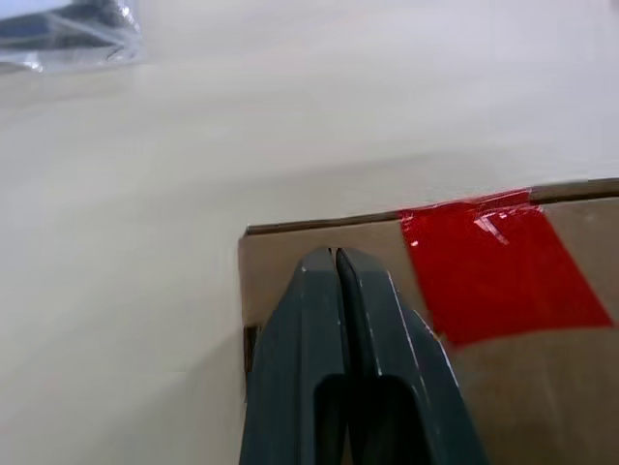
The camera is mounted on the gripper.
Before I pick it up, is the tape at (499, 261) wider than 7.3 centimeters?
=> No.
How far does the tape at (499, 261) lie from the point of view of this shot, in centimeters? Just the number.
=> 10.2
